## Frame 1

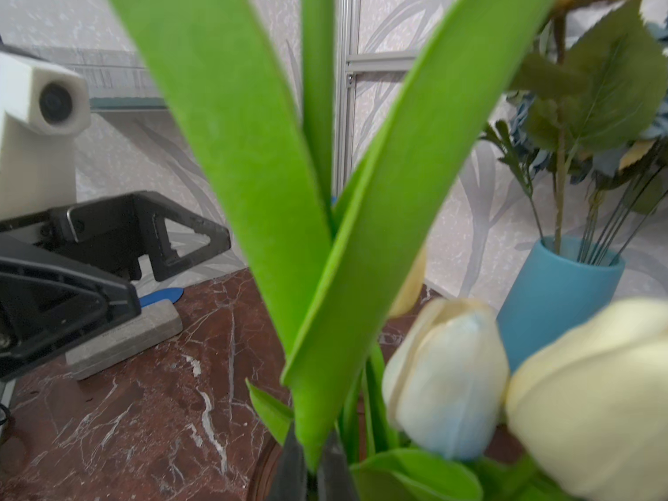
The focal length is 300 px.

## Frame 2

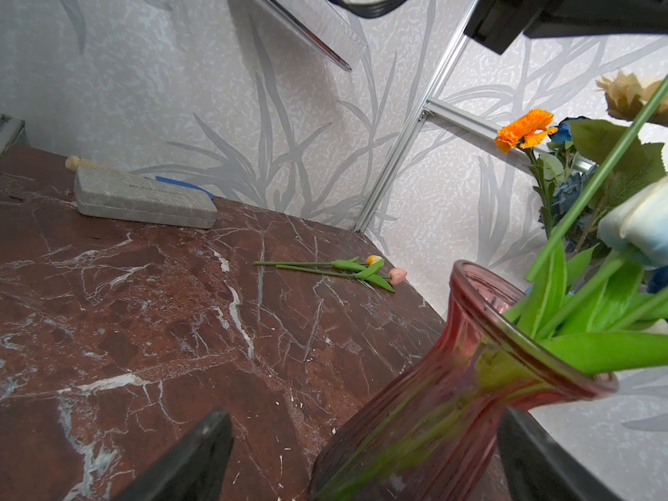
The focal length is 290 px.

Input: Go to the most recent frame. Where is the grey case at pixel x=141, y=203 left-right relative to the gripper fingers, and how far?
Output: 11.6 inches left.
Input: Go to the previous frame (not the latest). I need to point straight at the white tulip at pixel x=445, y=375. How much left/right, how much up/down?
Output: 1.4 inches right, 1.2 inches up.
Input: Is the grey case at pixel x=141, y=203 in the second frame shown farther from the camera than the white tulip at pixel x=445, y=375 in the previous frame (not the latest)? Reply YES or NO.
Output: YES.
